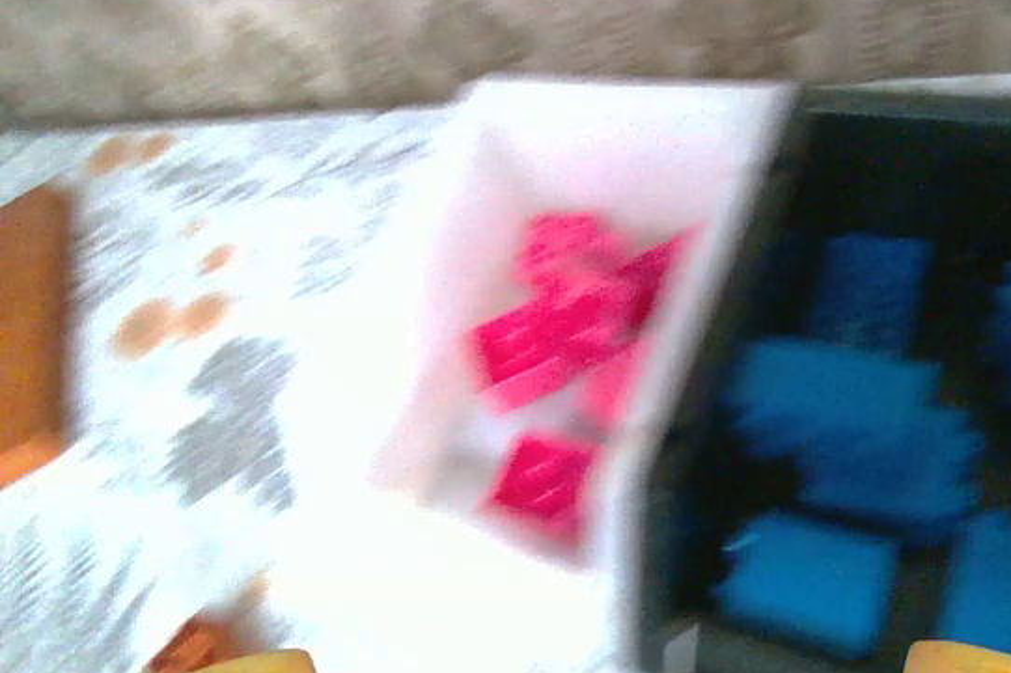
How wide does the hand have to open to take the blue lego at (814,582)? Use m.
Answer:
roughly 0.045 meters
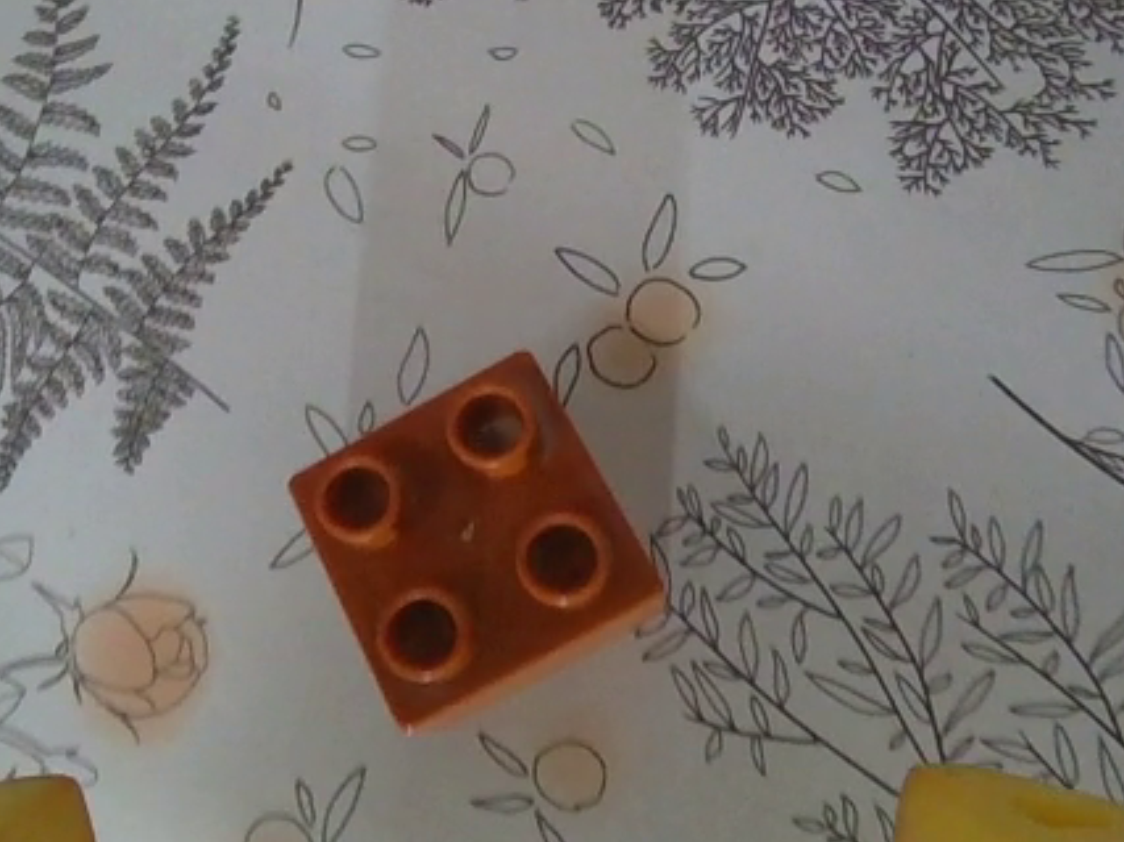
How wide does the hand have to open to take the brown-orange lego at (483,556)? Use m.
Answer:
roughly 0.031 meters
